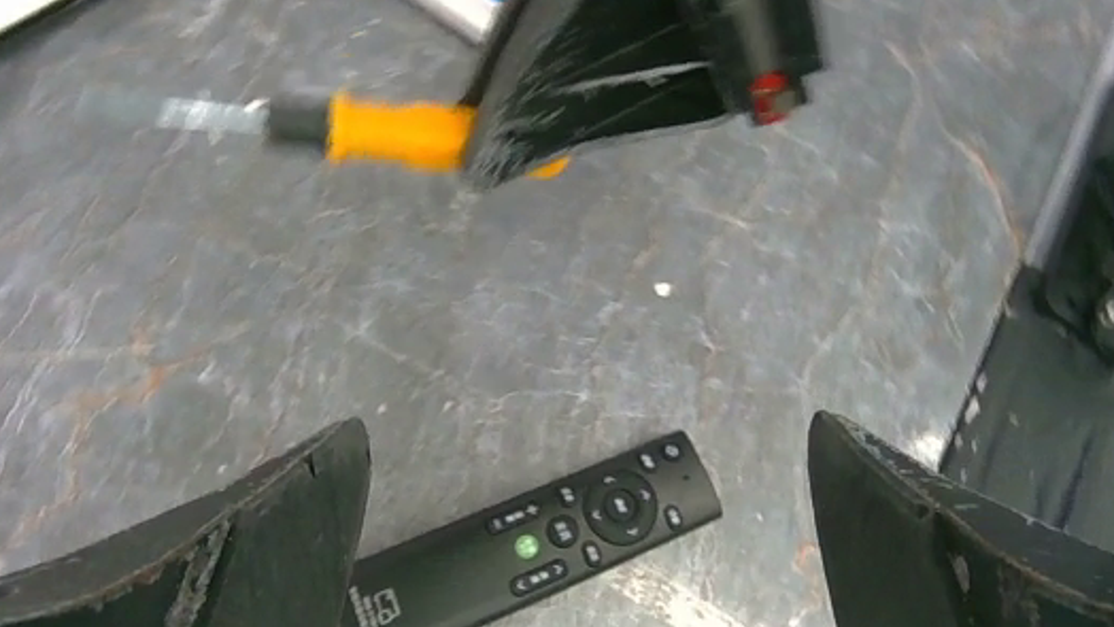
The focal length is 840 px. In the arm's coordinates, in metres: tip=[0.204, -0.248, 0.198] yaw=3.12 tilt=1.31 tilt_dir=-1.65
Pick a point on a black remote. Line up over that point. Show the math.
Black remote: at (496, 562)
Where the gripper would land: (495, 583)
Error right in the image ≈ 0.000 m
Error up in the image ≈ 0.007 m
Image right, in the arm's axes = (cos(yaw), sin(yaw)) = (cos(3.12), sin(3.12)) = (-1.000, 0.022)
Image up, in the arm's axes = (-sin(yaw), cos(yaw)) = (-0.022, -1.000)
Move = error right × image right + error up × image up = 0.000 × (-1.000, 0.022) + 0.007 × (-0.022, -1.000) = (0.000, -0.007) m
Goal = tip + move = (0.204, -0.248) + (0.000, -0.007) = (0.204, -0.255) m
Length of the move = √(0.000² + (-0.007)²) = 0.007 m
Lined up before moving (within 0.02 m)? 0.007 < 0.02, so yes
